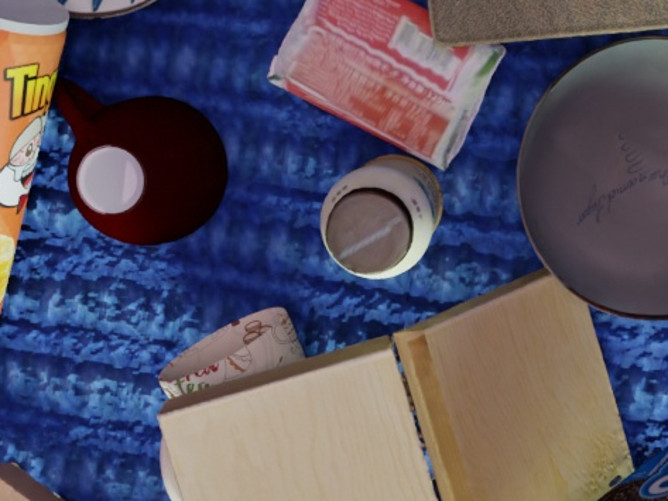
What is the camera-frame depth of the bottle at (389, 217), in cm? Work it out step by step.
Edge pixels: (381, 156), (381, 280)
Actual size across the view ≈ 6.4 cm
Size in the image = 280 − 156 = 124 px
Focal length ≈ 1300 px
Distance from the camera = focal length × actual size ÷ size in the image = 1300 × 6.4 ÷ 124 = 67.1 cm
